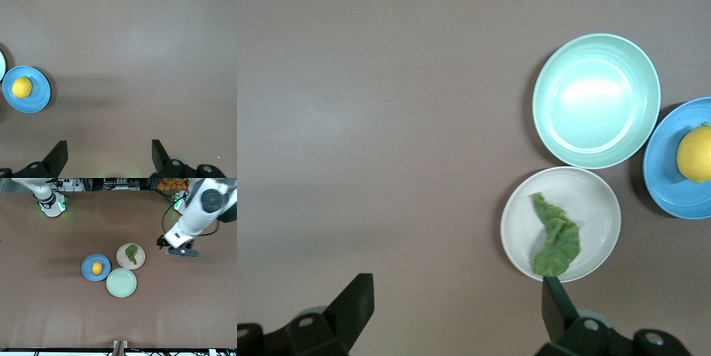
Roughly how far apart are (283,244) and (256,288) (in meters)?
0.09

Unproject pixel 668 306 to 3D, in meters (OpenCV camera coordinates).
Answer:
(0.360, 0.233, 0.532)

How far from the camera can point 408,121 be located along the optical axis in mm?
443

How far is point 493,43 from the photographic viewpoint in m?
0.43

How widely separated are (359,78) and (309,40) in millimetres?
87

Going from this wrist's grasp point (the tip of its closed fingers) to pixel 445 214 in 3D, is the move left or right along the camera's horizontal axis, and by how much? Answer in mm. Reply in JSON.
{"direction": "left", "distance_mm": 41}

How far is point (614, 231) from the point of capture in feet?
1.57

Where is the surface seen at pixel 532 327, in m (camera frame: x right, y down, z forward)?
(0.104, 0.269, 0.523)

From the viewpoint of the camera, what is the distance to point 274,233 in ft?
1.51

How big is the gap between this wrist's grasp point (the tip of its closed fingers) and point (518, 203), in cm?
31.9

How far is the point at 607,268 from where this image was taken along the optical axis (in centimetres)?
51.1

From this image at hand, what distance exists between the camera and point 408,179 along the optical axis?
459mm

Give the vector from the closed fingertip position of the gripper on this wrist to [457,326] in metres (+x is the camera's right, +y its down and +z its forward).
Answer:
(-0.023, 0.199, 0.348)

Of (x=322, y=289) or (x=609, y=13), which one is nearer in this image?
(x=609, y=13)

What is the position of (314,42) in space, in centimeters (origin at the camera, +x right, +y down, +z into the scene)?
(-23.5, -20.2, 41.3)

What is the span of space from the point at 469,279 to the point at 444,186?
169mm

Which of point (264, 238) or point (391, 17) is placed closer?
point (391, 17)

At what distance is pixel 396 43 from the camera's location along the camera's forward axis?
16.58 inches

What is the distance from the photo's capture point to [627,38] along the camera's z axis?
1.446 feet

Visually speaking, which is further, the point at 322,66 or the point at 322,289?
the point at 322,289

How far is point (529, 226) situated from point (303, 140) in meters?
0.38

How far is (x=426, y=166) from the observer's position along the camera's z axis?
1.501 ft

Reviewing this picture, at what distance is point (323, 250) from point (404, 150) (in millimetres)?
214

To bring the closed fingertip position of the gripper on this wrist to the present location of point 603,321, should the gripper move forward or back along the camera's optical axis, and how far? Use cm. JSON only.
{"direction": "back", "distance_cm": 5.8}

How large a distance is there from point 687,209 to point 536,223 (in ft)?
0.84
